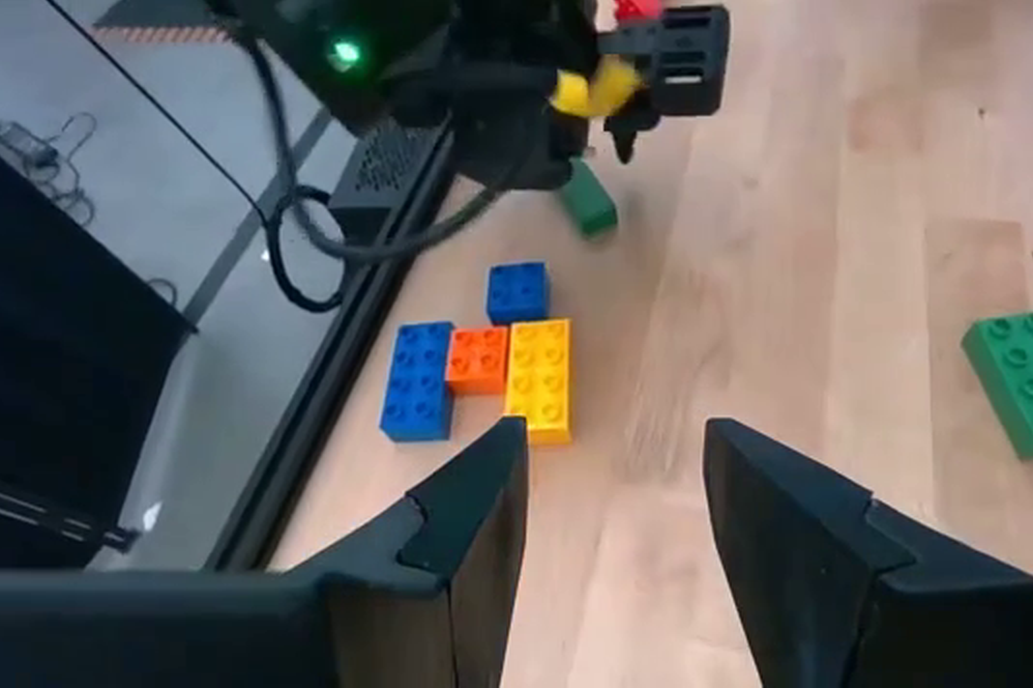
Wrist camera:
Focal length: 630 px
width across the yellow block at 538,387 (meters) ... 0.031
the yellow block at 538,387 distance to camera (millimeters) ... 315
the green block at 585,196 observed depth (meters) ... 0.387
